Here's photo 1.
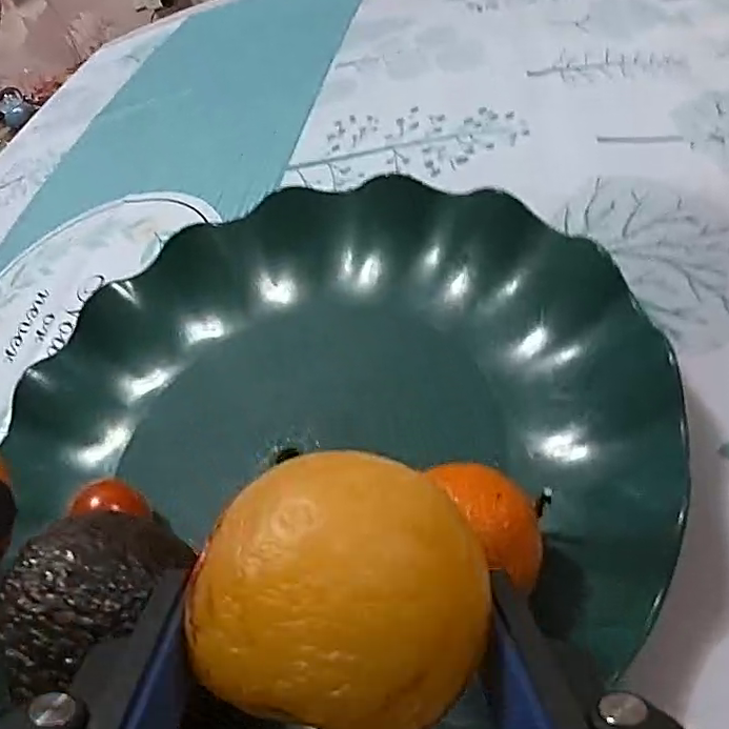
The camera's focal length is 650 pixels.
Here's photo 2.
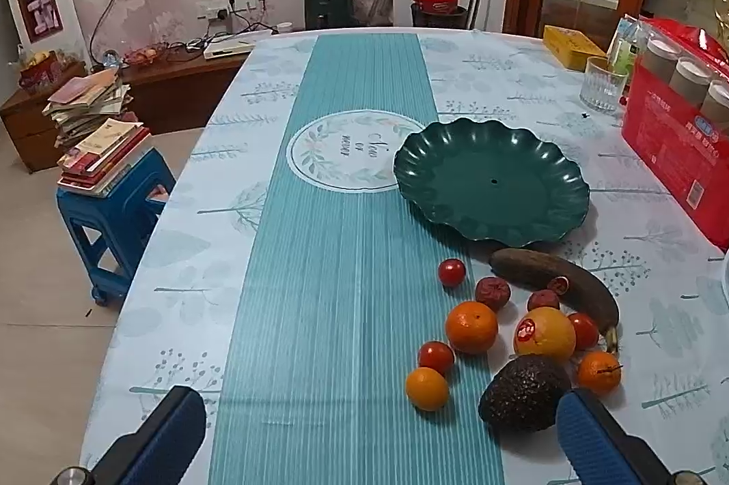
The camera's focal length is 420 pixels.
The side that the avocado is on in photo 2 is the right.
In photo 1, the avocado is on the left.
